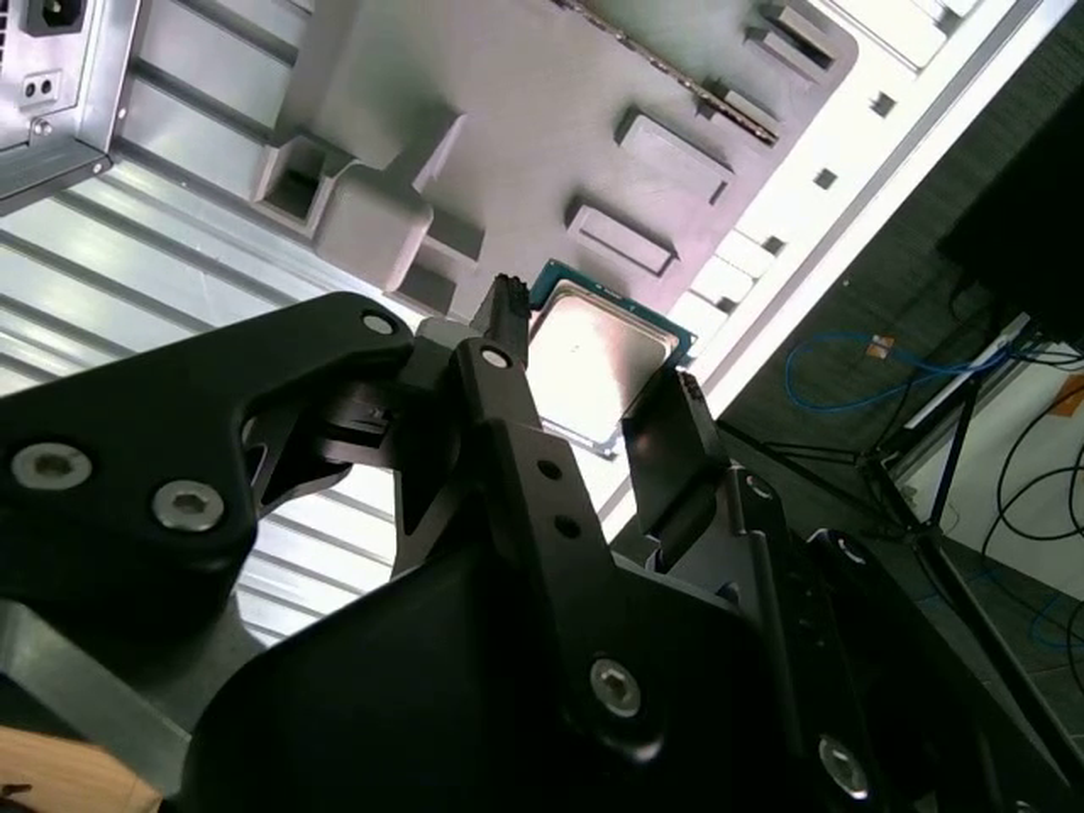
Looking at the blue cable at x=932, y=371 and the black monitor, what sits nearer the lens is the black monitor.
